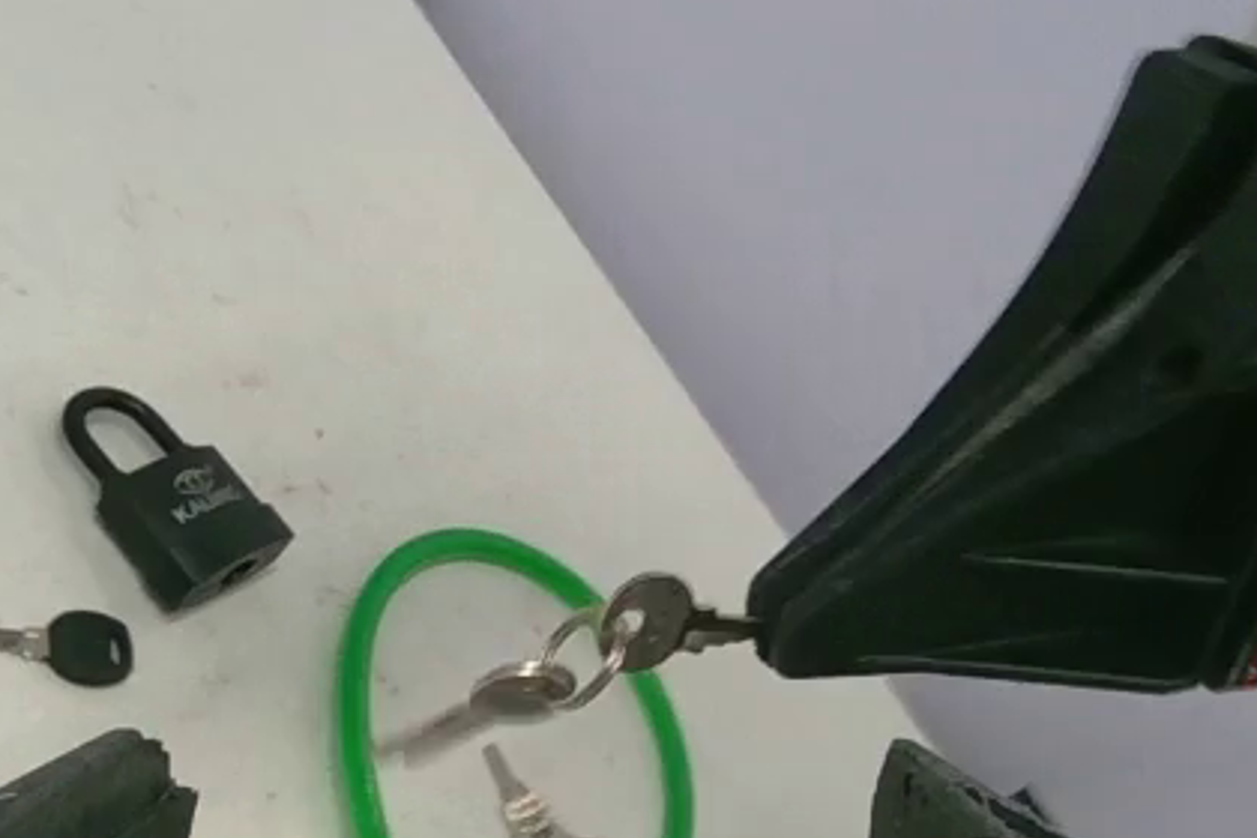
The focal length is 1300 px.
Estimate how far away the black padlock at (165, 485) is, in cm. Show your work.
Actual span ≈ 4.8 cm
Endpoints: (113, 538), (204, 447)
Span in pixels = √((204 − 113)² + (538 − 447)²) = 129 px
Depth = focal length × actual span / span in pixels = 1300 × 4.8 / 129 = 48.4 cm
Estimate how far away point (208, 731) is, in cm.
44.5
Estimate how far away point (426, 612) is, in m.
0.550
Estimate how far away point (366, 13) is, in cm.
78.6
